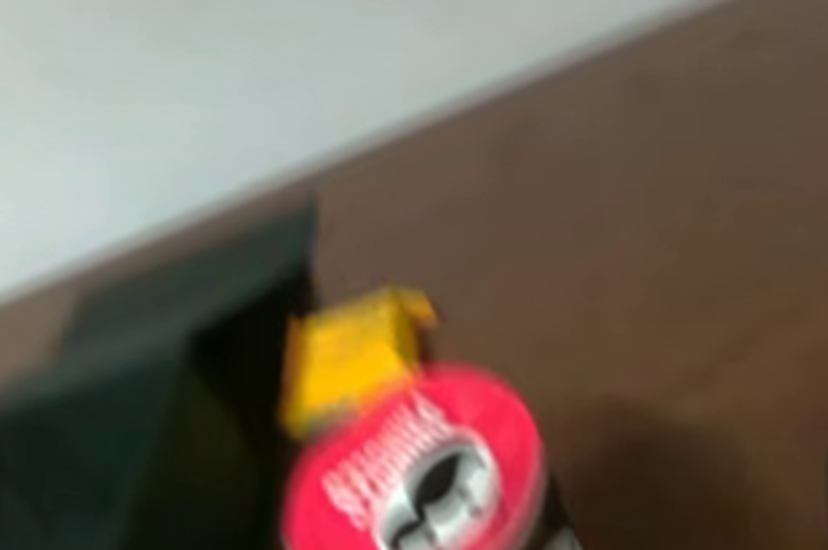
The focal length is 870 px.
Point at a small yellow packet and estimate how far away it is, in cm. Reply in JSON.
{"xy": [353, 348], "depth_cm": 40.6}
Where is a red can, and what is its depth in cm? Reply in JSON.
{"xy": [431, 540], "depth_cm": 20.2}
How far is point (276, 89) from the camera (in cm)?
65.5
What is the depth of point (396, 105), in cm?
66.0
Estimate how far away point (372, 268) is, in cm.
49.6
